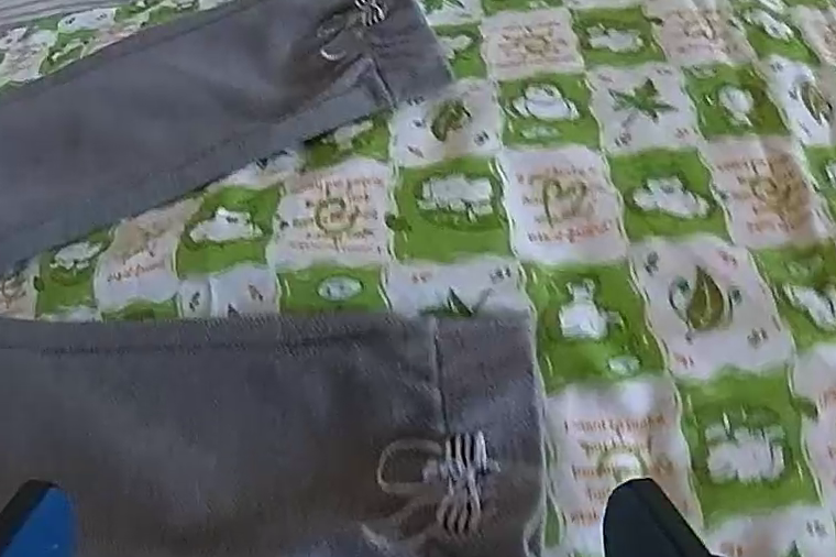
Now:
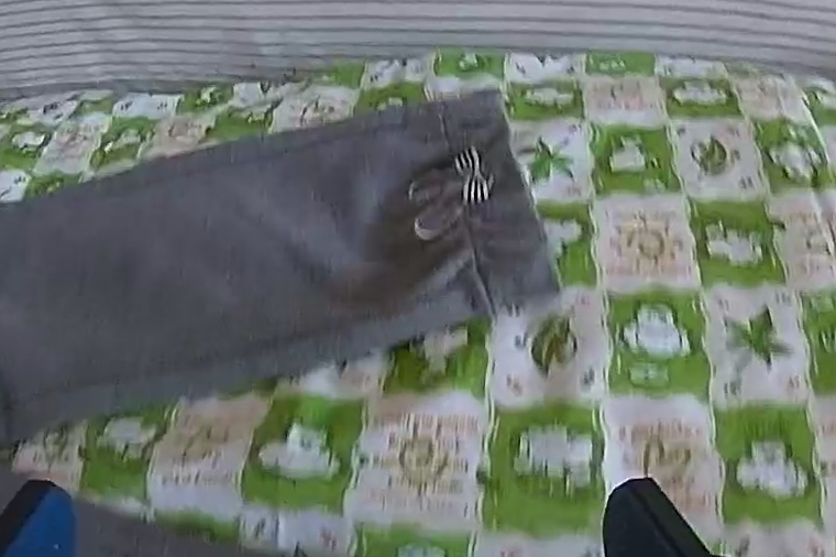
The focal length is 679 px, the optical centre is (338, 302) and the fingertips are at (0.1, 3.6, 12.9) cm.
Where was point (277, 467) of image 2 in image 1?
[206, 239]
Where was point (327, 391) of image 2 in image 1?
[250, 183]
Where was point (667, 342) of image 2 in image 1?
[555, 110]
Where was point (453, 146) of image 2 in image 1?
out of view
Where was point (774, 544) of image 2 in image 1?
[682, 252]
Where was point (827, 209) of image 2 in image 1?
[703, 6]
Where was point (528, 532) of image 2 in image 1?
[439, 259]
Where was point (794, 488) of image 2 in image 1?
[696, 211]
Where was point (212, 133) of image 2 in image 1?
[146, 25]
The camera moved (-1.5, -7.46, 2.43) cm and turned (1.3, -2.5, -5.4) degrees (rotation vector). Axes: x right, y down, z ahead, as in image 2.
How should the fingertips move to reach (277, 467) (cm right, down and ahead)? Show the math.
In image 1: (206, 239)
Lens distortion: small
Corrected for the turn = (206, 239) rotated by (-1.3, 2.5, 5.4) degrees = (242, 244)
Disparity in y = 244 - 467 = -223 px
Pixels from centre = 244 - 302 = -58 px
Depth = (focal length * move down - pixels from centre * move ahead) / disparity = (679 * (-7.46) - (-58) * 2.43) / (-223) = (-5065.34 - (-140.94)) / (-223) = -4924.4 / (-223) = 22.1 cm
Right of the camera = (x - centre x) * depth / focal length = (277 - 338) * 22.1 / 679 = -2.0 cm
Down from the camera = (y - centre y) * depth / focal length = (467 - 302) * 22.1 / 679 = 5.4 cm
From the fingertips = (right, down, depth) - fingertips = (-2.0, 5.4, 22.1) - (0.1, 3.6, 12.9) = (-2.1, 1.8, 9.2) cm
If I closed now, would that point be between the fingertips? no
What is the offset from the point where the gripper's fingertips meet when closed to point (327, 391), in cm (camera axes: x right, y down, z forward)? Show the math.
In image 1: (250, 183)
Lens distortion: small
Corrected for the turn = (250, 183) rotated by (-1.3, 2.5, 5.4) degrees = (291, 193)
Disparity in y = 193 - 391 = -198 px
Pixels from centre = 193 - 302 = -109 px
Depth = (focal length * move down - pixels from centre * move ahead) / disparity = (679 * (-7.46) - (-109) * 2.43) / (-198) = (-5065.34 - (-264.87)) / (-198) = -4800.47 / (-198) = 24.2 cm
Right of the camera = (x - centre x) * depth / focal length = (327 - 338) * 24.2 / 679 = -0.4 cm
Down from the camera = (y - centre y) * depth / focal length = (391 - 302) * 24.2 / 679 = 3.2 cm
From the fingertips = (right, down, depth) - fingertips = (-0.4, 3.2, 24.2) - (0.1, 3.6, 12.9) = (-0.5, -0.4, 11.3) cm
If I closed now, would that point be between the fingertips? no
